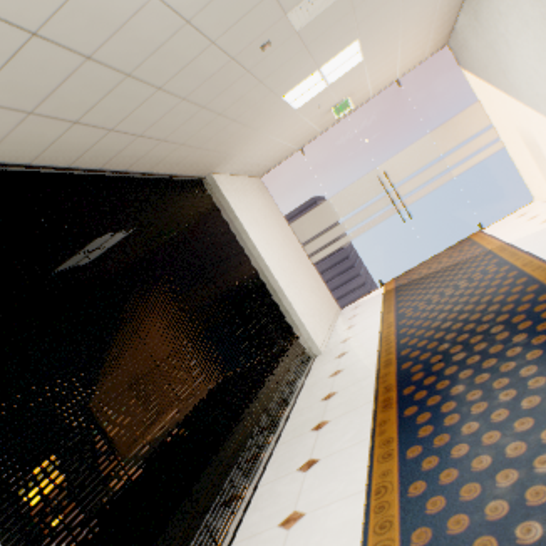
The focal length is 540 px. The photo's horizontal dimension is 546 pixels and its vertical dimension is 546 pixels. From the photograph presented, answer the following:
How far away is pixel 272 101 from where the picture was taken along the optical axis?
6.32 m

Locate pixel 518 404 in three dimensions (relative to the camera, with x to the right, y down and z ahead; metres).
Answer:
(1.42, 0.79, 3.17)

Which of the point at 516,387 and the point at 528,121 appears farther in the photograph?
the point at 528,121

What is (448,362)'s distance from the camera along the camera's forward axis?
177 inches

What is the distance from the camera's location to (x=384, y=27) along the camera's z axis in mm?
6425

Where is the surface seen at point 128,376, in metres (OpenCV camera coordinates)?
(-1.03, 0.74, 3.64)

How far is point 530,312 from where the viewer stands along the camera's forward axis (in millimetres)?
4560

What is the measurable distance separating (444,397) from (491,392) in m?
0.40

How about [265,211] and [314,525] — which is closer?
[314,525]

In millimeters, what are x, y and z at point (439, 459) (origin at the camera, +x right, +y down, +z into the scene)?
(947, 1087, 3035)

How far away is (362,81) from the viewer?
831 centimetres

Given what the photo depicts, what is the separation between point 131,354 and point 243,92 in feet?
9.52

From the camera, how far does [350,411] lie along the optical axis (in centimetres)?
469

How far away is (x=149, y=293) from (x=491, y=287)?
366cm

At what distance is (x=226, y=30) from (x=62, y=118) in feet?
4.27

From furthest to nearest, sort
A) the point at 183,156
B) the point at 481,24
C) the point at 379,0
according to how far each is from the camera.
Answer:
1. the point at 481,24
2. the point at 183,156
3. the point at 379,0

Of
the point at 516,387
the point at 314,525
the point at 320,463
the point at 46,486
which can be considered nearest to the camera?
the point at 46,486

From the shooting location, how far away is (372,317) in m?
8.15

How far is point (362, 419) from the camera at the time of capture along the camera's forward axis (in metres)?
4.33

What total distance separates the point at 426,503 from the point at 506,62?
628cm

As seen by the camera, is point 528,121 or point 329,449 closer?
point 329,449

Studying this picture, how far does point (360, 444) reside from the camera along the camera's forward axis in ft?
12.7

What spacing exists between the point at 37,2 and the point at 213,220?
4.82 m
